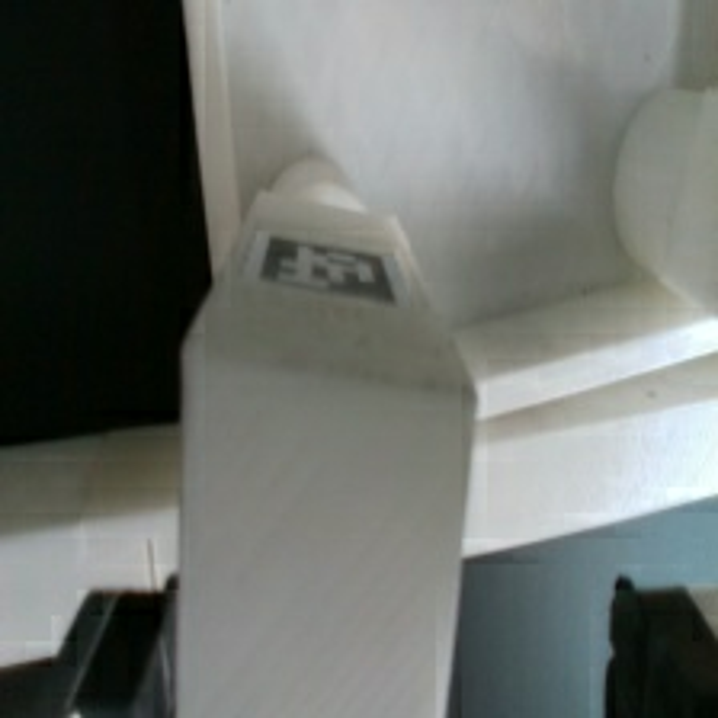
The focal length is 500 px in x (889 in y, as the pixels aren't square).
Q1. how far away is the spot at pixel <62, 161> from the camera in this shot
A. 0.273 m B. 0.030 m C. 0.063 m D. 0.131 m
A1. D

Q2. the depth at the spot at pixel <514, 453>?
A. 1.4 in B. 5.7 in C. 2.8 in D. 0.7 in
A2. B

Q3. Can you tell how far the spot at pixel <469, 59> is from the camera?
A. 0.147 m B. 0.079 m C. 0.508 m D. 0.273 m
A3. A

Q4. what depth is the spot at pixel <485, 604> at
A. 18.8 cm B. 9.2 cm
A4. A

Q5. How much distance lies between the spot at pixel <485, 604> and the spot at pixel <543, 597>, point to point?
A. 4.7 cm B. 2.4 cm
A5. B

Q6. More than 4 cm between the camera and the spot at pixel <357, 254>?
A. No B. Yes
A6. B

